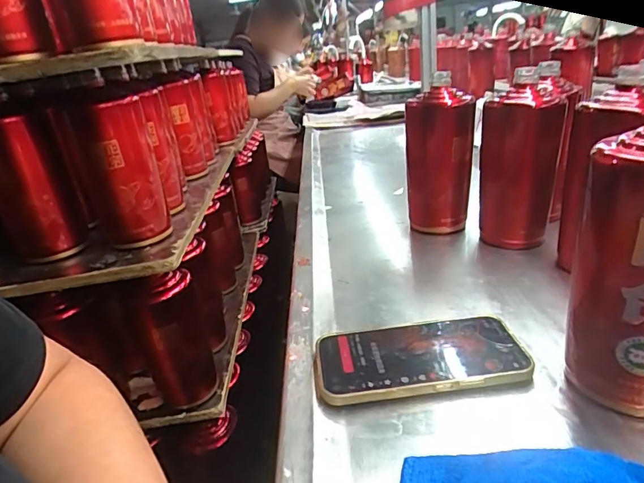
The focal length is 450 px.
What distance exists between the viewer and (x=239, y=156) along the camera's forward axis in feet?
3.32

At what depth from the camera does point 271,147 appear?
1.54 metres

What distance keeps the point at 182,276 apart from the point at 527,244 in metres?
0.40

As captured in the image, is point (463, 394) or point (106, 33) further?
point (106, 33)

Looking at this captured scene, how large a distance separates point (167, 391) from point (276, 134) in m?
1.08

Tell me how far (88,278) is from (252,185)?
62.0cm

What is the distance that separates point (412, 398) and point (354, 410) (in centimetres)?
4.3

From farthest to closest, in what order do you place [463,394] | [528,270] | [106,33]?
[528,270], [106,33], [463,394]

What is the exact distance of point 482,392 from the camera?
12.69 inches

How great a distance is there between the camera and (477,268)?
486 millimetres

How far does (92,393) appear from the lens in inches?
11.58

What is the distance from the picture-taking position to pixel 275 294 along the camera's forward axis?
113.0cm

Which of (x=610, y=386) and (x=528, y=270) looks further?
(x=528, y=270)

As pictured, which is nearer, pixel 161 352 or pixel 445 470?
pixel 445 470

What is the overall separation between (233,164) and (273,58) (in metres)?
0.66

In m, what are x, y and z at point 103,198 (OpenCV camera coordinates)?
(-0.239, -0.048, 0.491)

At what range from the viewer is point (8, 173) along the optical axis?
1.548 feet

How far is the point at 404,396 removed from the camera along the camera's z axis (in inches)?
12.66

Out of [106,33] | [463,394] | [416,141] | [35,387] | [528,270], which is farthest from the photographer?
[416,141]

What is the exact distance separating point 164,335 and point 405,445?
1.065 ft

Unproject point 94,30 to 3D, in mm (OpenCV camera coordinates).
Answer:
(-210, -194, 412)

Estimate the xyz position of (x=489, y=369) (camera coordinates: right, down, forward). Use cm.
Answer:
(12.1, 9.3, 32.5)

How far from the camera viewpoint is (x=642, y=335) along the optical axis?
25.9cm
